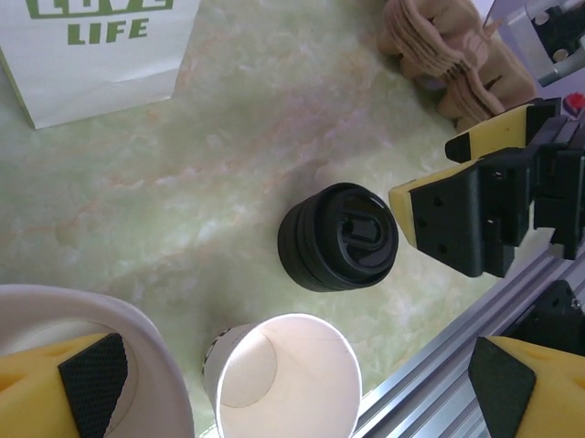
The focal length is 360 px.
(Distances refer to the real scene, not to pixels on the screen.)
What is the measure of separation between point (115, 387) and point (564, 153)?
194 millimetres

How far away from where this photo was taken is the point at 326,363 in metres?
0.24

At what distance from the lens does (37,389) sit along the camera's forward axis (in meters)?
0.07

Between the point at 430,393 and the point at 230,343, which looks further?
the point at 430,393

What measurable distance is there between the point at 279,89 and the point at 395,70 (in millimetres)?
171

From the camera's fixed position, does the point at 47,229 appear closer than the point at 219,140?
Yes

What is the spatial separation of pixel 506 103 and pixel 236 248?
37.9 centimetres

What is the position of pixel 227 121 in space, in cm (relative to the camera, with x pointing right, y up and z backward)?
(-6.1, 9.1, -33.7)

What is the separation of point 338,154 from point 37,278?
0.29 metres

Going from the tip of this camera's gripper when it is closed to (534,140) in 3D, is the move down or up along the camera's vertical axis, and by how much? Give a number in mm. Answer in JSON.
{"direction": "up", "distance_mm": 67}

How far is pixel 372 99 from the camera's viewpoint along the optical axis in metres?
0.42

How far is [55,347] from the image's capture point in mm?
82

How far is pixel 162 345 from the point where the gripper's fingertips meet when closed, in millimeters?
38

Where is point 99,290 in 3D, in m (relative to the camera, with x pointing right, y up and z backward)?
(-0.144, -0.054, -0.265)

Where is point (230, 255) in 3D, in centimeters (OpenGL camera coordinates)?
(-5.3, -3.2, -31.2)

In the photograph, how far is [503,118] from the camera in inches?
10.02

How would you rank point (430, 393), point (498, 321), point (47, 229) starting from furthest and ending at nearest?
point (498, 321) → point (430, 393) → point (47, 229)

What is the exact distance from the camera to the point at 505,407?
8.0 centimetres

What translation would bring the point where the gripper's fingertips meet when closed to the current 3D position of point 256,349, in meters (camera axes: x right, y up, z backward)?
(-0.032, -0.081, -0.208)

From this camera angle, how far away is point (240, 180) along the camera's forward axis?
0.33 metres

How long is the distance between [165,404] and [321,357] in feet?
0.50

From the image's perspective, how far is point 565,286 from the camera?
0.48 meters

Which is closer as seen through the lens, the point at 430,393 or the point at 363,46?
the point at 430,393

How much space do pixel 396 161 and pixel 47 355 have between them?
0.39 meters

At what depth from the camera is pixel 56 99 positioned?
9.63 inches

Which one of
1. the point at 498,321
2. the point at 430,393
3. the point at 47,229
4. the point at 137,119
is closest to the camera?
the point at 47,229

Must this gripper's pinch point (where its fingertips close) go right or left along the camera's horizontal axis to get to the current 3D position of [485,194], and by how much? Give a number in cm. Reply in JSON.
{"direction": "right", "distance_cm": 9.3}
